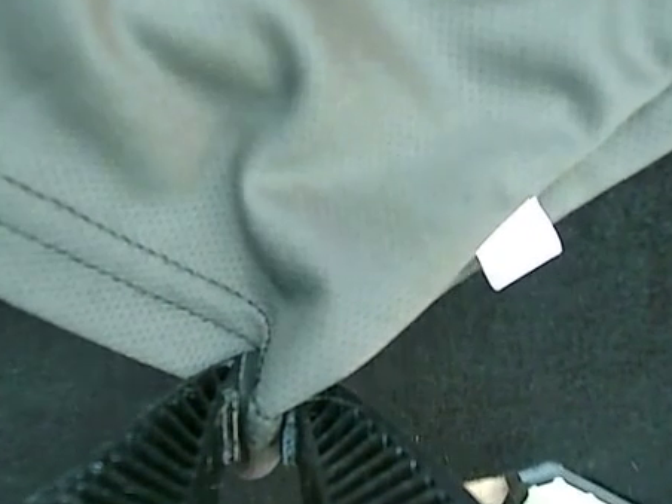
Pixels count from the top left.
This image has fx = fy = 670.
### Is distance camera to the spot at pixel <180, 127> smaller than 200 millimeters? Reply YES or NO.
YES

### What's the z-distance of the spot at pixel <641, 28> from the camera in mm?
156 millimeters

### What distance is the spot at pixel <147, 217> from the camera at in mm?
146 millimeters

